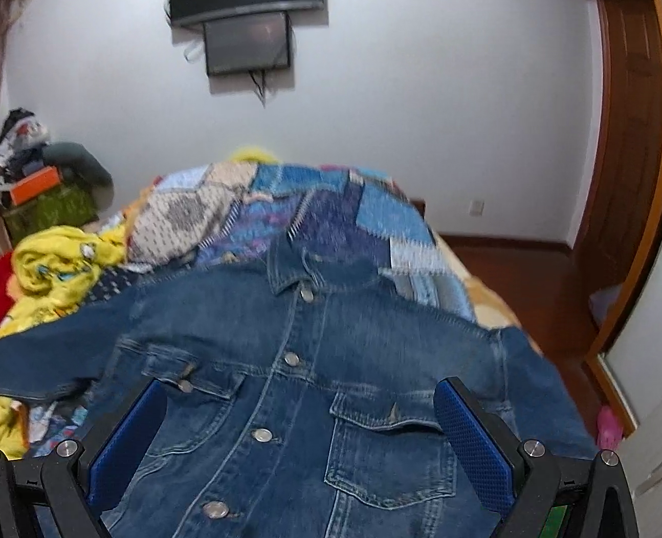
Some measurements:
In this image, which is closer: the spot at pixel (419, 479) or the yellow blanket at (51, 256)? -> The spot at pixel (419, 479)
Roughly how far is the yellow blanket at (51, 256) from the blue denim jacket at (308, 414) in the actual scene? -> Approximately 0.587m
Estimate the camera's range to the blue denim jacket at (308, 414). -> Approximately 0.290m
Camera-to-spot at pixel (467, 177) range? -> Approximately 1.597m
Tell me how far into the scene the spot at pixel (191, 336) sits, measured from the camera. -> Approximately 0.359m
Please tell me whether the spot at pixel (194, 60) or the spot at pixel (567, 271) is farther from the camera. -> The spot at pixel (567, 271)
